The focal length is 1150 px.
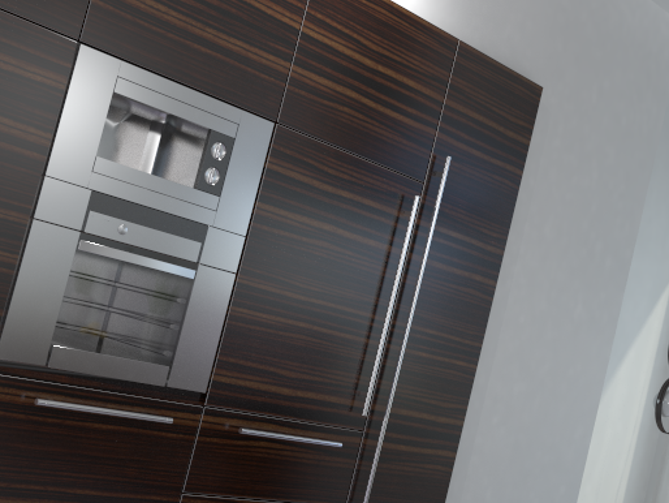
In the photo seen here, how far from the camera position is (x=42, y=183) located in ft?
11.3

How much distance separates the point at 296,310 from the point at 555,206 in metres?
1.65

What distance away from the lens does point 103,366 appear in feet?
12.0

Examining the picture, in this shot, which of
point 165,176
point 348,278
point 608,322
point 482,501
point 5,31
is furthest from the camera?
point 608,322

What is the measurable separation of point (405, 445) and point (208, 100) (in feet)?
5.54

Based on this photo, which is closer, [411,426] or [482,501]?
[411,426]

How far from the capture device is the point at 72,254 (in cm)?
353

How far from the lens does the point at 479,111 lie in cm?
474

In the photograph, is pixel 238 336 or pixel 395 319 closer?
pixel 238 336

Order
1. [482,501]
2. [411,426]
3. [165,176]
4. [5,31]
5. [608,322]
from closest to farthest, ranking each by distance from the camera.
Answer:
[5,31] → [165,176] → [411,426] → [482,501] → [608,322]

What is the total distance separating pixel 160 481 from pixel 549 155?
2374 mm

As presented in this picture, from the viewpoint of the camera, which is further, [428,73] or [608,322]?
[608,322]

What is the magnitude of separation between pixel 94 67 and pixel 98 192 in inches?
14.9

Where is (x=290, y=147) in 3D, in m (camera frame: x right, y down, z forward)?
(-0.15, -0.36, 4.07)

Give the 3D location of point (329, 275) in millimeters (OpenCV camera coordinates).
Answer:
(-15, 89, 4269)

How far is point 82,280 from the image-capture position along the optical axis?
3.57 metres

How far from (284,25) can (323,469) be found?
5.41 feet

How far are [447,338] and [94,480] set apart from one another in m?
1.67

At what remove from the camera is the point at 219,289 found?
3928 mm

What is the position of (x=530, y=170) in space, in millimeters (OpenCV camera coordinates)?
(876, -363, 5116)

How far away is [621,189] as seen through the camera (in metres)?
5.63

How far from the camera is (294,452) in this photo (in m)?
4.25

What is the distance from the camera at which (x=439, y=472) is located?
4833mm
